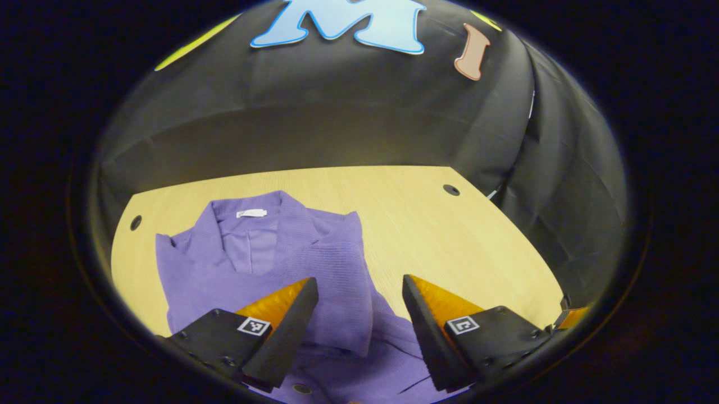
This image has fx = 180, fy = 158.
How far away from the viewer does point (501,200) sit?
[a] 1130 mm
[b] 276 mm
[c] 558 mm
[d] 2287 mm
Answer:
c
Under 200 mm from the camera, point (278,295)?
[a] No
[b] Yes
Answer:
b
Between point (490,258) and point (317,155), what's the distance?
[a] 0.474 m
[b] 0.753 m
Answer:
a
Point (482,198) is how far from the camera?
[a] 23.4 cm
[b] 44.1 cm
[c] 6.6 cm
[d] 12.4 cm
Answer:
b
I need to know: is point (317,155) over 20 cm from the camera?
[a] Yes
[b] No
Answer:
a
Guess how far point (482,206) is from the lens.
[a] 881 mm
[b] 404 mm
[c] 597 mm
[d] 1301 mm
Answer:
b
